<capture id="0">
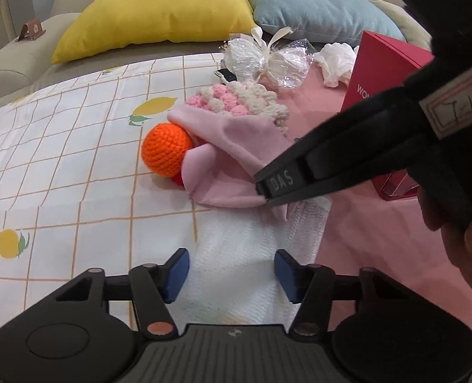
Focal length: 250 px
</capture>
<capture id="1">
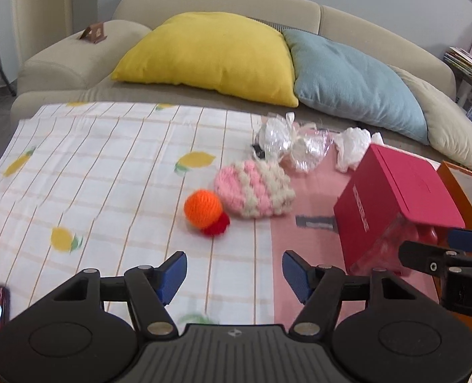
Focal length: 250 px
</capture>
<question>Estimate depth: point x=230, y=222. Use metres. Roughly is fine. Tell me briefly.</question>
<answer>The range from the camera to point x=230, y=222 is 0.31 m.</answer>
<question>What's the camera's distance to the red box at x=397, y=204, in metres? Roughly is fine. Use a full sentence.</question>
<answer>From where the picture was taken, the red box at x=397, y=204 is about 0.20 m away.</answer>
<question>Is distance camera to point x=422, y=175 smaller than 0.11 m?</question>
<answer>no</answer>
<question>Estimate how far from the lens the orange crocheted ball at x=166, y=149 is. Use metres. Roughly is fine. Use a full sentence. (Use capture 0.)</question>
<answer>From where the picture was taken, the orange crocheted ball at x=166, y=149 is about 0.18 m away.</answer>
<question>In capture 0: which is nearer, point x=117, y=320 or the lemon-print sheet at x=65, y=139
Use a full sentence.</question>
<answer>Of point x=117, y=320 and the lemon-print sheet at x=65, y=139, the one in front from the camera's view is point x=117, y=320.</answer>
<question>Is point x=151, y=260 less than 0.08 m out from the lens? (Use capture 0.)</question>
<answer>no</answer>
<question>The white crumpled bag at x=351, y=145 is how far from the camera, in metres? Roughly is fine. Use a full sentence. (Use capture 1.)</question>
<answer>From the lens, the white crumpled bag at x=351, y=145 is about 0.42 m away.</answer>
